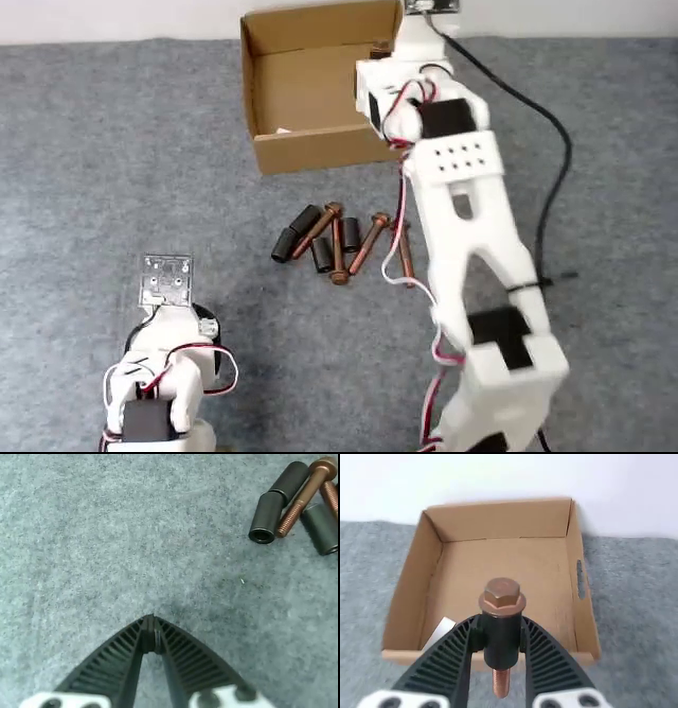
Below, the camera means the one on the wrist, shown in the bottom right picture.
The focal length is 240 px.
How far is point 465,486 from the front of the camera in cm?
31.4

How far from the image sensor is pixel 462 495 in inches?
12.91

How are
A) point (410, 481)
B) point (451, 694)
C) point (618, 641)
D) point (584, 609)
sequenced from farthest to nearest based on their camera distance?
point (410, 481) → point (618, 641) → point (584, 609) → point (451, 694)

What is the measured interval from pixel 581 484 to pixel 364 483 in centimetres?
29.1

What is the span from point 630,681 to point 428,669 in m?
0.231

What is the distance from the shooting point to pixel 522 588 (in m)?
0.313

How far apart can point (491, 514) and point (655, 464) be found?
0.649ft

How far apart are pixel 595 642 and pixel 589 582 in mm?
120

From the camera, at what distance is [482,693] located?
0.254 meters

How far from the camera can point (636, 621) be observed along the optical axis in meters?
0.280

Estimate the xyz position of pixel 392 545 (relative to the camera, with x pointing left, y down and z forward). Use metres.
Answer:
(0.191, -0.055, 0.375)

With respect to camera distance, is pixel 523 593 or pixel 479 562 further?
pixel 479 562

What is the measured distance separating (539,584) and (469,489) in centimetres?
15.7

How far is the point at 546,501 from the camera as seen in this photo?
1.013ft

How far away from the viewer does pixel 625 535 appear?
13.54 inches

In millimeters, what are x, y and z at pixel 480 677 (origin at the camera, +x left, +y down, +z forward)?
(37, 105, 262)

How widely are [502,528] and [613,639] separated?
0.204 metres

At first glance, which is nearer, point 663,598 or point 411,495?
point 663,598

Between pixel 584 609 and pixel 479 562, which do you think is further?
pixel 479 562

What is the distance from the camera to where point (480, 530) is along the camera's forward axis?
1.136 feet

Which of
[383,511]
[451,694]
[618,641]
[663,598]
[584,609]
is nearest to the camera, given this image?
[451,694]

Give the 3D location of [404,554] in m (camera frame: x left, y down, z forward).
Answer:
(0.167, -0.041, 0.364)

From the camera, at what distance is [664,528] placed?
323 millimetres
